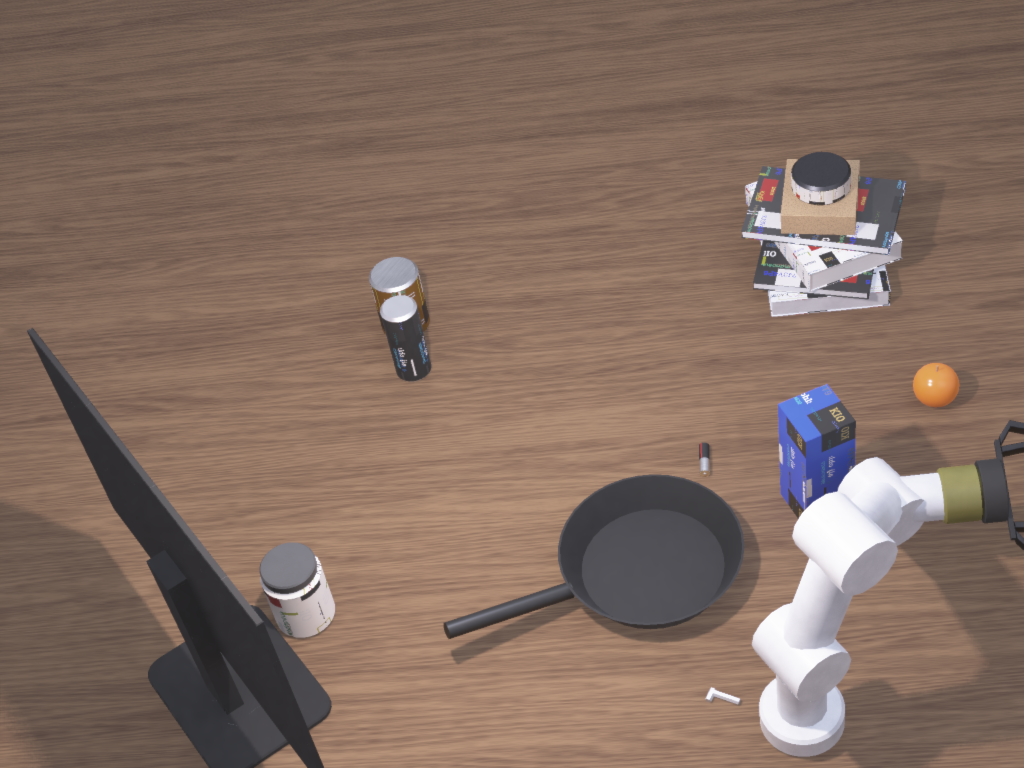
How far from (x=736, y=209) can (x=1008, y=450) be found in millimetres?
720

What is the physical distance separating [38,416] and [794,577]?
45.39 inches

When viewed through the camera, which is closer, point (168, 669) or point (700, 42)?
point (168, 669)

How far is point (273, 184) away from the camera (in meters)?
2.88

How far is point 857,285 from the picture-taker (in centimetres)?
248.2

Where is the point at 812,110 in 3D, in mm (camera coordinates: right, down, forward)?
(492, -448, 2821)

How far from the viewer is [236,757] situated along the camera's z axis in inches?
83.75

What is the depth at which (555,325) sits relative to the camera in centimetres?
256.9

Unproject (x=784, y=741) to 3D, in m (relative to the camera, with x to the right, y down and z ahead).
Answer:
(0.319, 0.419, 2.019)

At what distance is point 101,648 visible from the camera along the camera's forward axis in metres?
2.28

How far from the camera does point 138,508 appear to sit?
2.03 metres

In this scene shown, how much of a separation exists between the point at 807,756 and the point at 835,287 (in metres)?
0.74

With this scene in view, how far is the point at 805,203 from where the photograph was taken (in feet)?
8.16

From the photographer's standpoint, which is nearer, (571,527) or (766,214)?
(571,527)

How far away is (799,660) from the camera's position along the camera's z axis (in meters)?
1.92

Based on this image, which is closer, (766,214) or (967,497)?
(967,497)

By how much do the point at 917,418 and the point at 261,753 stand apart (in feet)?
3.23
